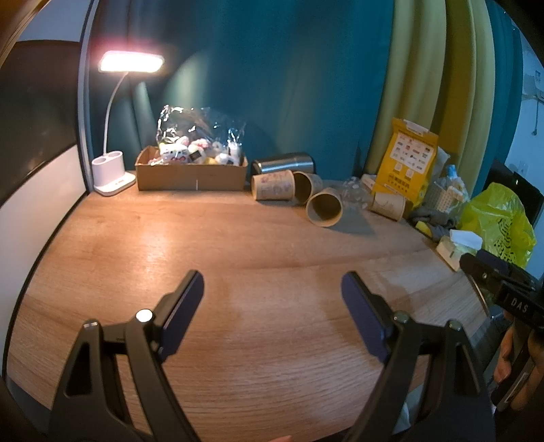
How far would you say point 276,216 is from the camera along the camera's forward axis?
1.416ft

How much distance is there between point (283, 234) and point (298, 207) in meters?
0.114

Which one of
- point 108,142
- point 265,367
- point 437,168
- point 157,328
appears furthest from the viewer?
point 437,168

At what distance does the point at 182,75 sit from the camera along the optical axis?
1.228 feet

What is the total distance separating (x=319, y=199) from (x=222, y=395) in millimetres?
399

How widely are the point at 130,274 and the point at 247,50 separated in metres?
0.530

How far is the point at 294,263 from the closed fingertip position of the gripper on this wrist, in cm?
20.4

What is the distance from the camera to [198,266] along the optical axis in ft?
0.942

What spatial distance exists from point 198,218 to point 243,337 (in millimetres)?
242

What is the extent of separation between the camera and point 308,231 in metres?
0.410

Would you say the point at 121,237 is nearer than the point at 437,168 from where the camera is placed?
Yes

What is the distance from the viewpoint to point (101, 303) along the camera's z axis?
0.189m

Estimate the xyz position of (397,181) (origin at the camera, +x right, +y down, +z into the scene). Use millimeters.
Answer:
(369, -115, 524)

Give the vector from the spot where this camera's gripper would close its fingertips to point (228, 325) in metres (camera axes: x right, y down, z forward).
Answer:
(-0.051, 0.090, 0.091)

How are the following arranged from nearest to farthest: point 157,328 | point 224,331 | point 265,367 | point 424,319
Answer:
point 157,328 → point 265,367 → point 224,331 → point 424,319

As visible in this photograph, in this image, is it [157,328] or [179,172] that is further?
[179,172]

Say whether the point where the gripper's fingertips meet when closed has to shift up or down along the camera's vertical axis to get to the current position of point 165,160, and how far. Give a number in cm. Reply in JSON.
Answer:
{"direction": "up", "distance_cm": 16.3}

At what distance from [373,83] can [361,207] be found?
16.03 inches

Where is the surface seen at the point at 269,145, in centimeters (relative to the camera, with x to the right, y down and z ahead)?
(-0.7, -21.7, 57.6)

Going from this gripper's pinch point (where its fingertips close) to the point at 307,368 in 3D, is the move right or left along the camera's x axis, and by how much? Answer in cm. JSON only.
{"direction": "right", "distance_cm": 4.1}

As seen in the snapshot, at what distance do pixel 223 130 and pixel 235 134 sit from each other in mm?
38

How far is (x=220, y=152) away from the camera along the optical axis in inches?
18.67

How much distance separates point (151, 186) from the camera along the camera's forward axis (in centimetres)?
41.8

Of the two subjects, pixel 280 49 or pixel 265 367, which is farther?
pixel 280 49

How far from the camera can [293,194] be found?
0.465 metres

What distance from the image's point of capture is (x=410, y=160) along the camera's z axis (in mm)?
481

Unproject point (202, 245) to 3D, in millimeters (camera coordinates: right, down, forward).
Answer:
(-112, 41, 323)
